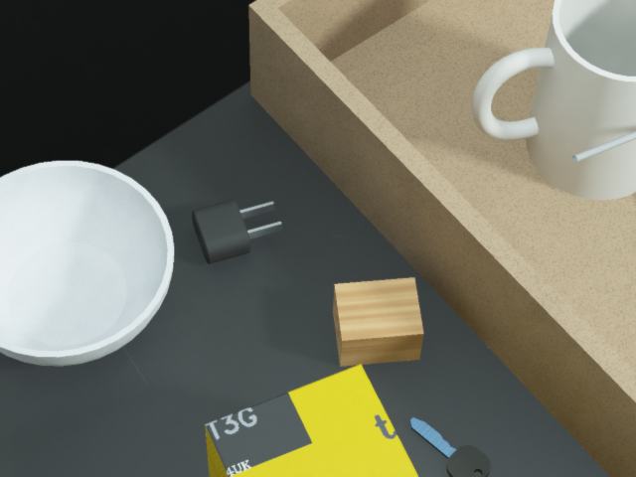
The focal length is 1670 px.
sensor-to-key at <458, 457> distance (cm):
78.8
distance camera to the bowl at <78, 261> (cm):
83.9
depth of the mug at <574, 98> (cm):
80.7
